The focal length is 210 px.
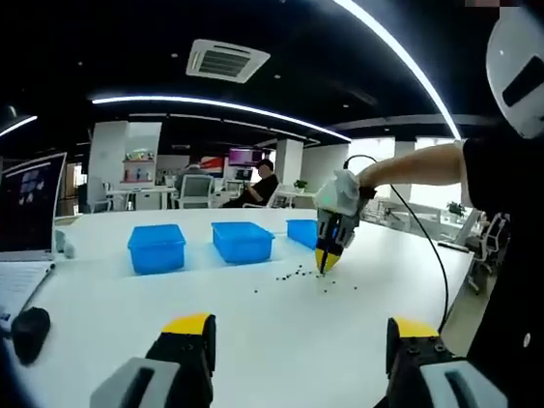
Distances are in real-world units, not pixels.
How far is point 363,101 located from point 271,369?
11.997ft

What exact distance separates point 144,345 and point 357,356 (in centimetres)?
23.6

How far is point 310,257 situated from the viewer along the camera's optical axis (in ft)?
1.56

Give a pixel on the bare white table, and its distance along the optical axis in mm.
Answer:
[262, 343], 185 mm

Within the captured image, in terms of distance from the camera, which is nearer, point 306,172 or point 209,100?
point 209,100

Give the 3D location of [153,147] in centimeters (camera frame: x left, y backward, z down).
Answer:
(237.5, -344.6, -116.6)

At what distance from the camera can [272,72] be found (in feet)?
8.12

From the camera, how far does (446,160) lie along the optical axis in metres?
0.25

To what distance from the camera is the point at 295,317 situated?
0.24 m

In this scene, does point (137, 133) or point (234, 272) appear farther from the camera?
point (137, 133)

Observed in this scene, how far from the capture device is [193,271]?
35.5 cm

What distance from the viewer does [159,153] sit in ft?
14.70

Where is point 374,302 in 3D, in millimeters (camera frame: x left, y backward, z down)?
(-164, -270, 157)

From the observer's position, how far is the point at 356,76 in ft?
7.35

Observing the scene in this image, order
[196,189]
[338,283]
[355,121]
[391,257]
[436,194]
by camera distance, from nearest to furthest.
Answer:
[338,283]
[391,257]
[196,189]
[436,194]
[355,121]

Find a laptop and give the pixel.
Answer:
(25, 208)

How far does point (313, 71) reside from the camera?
2327mm

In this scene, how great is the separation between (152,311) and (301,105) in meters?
3.94

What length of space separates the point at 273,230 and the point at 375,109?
3.48 metres
